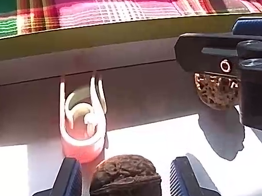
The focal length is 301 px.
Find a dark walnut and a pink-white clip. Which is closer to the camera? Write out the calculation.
Dark walnut: pixel (125, 186), depth ≈ 11.4 cm
Pink-white clip: pixel (82, 122), depth ≈ 13.9 cm
Depths: 11.4 < 13.9
Closer to the camera: dark walnut
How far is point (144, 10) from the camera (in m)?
0.23
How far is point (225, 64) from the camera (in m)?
0.12
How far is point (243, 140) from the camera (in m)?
0.16
